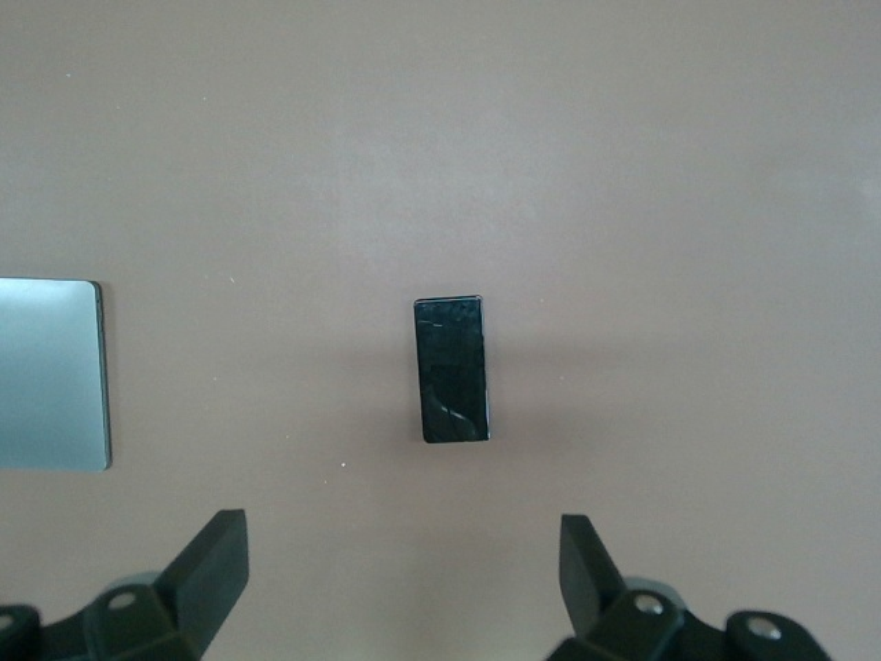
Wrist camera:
How big is the gap between the gripper tips and the phone at (454, 400)? Report lengths in millimeters. Answer in a sentence. -> The phone at (454, 400) sits 407 mm from the gripper's fingertips.
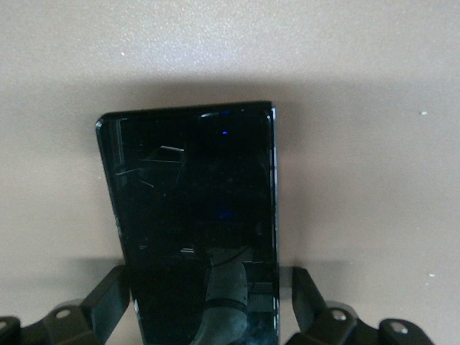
How big is the gap between the gripper tips and the phone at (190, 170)? Report lengths in millimeters. Answer in a sentence. -> The phone sits 82 mm from the gripper's fingertips.
